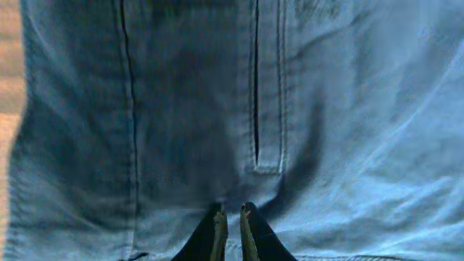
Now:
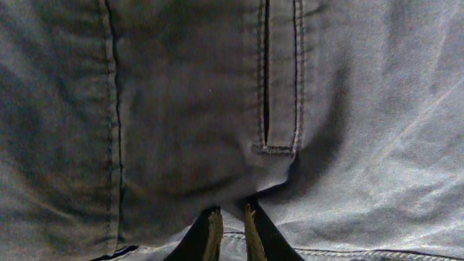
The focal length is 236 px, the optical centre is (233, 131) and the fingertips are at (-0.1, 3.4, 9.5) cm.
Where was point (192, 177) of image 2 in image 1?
[195, 194]
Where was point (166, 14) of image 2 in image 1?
[175, 61]
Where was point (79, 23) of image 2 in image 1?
[105, 70]
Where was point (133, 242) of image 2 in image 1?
[145, 249]
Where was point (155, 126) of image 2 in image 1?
[165, 152]
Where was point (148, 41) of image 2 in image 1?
[160, 82]
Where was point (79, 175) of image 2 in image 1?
[105, 193]
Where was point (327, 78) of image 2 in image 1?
[306, 111]
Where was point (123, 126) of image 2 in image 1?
[139, 152]
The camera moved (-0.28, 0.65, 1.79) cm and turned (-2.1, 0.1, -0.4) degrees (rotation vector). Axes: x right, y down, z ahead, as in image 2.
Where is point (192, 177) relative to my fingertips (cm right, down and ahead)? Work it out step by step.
Match in image 1: (195, 194)
Lens distortion: small
With the camera's turn undone = (195, 194) rotated by (2.1, -0.1, 0.4) degrees = (195, 185)
Disparity in y = 185 - 177 = 8 px, too small to triangulate
Estimated depth ≈ 9.2 cm
Right of the camera = (x - centre x) * depth / focal length = (192 - 233) * 9.2 / 236 = -1.6 cm
Down from the camera = (y - centre y) * depth / focal length = (177 - 131) * 9.2 / 236 = 1.8 cm
From the fingertips = (right, down, depth) - fingertips = (-1.6, 1.8, 9.2) - (-0.1, 3.4, 9.5) = (-1.5, -1.6, -0.3) cm
Between the fingers? maybe
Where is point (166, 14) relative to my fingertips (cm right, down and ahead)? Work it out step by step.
Match in image 1: (175, 61)
Lens distortion: small
With the camera's turn undone = (175, 61) rotated by (2.1, -0.1, 0.4) degrees = (174, 51)
Disparity in y = 51 - 14 = 37 px
Pixels from centre = 51 - 131 = -80 px
Depth = (focal length * move down - pixels from centre * move ahead) / disparity = (236 * 0.65 - (-80) * 1.79) / 37 = (153.4 - (-143.2)) / 37 = 296.6 / 37 = 8.0 cm
Right of the camera = (x - centre x) * depth / focal length = (166 - 233) * 8.0 / 236 = -2.3 cm
Down from the camera = (y - centre y) * depth / focal length = (14 - 131) * 8.0 / 236 = -4.0 cm
From the fingertips = (right, down, depth) - fingertips = (-2.3, -4.0, 8.0) - (-0.1, 3.4, 9.5) = (-2.2, -7.4, -1.5) cm
Between the fingers? no
